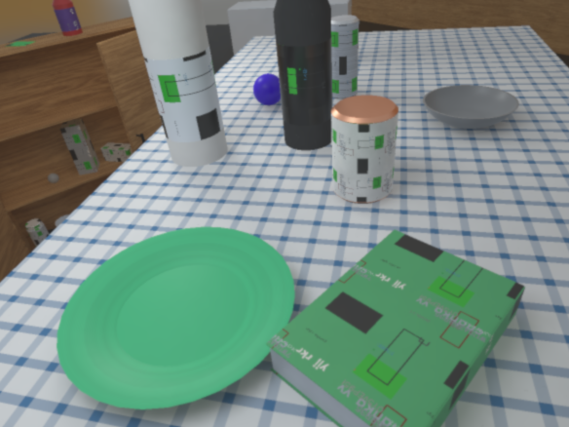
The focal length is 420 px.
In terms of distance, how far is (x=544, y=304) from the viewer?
368 mm

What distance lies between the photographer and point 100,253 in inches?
18.74

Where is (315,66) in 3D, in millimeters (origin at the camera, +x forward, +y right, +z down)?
(565, 41, -195)

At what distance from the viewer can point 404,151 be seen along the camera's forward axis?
608 millimetres

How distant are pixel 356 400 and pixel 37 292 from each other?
343mm

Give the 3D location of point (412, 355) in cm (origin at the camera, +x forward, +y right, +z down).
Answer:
(29.9, 9.1, 10.0)

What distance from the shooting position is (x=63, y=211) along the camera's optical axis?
179.4 centimetres

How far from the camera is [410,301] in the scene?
13.34 inches

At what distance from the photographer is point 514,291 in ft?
1.110

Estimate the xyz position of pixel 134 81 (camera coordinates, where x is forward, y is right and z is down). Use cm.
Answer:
(145.1, -51.5, -45.4)

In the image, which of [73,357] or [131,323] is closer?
[73,357]

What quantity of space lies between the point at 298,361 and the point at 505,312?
16.2 cm

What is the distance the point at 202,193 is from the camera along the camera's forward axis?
56.2cm

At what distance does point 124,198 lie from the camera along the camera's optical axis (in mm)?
569

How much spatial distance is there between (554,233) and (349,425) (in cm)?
30.8

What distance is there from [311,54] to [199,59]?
0.479 ft

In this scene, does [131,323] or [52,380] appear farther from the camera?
[131,323]

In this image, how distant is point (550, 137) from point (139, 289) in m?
0.582

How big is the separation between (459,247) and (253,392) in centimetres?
25.5

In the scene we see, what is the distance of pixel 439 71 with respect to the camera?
861mm
